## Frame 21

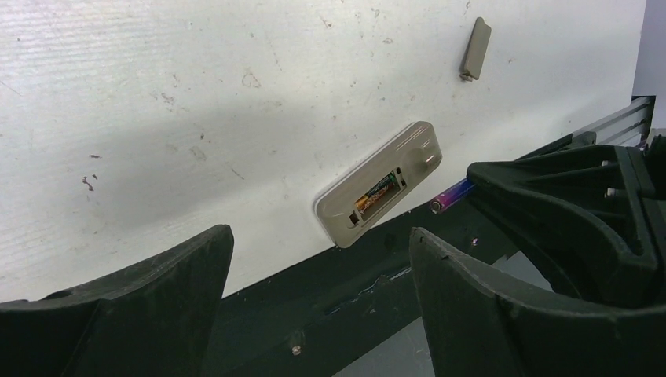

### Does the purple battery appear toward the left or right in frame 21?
Right

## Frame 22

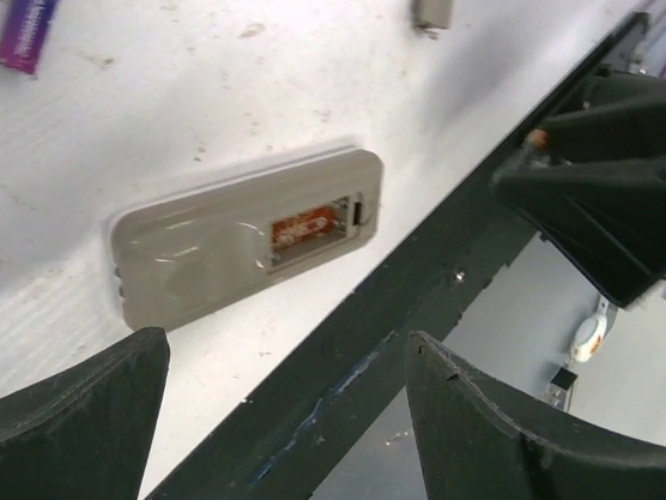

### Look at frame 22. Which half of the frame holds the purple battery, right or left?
Left

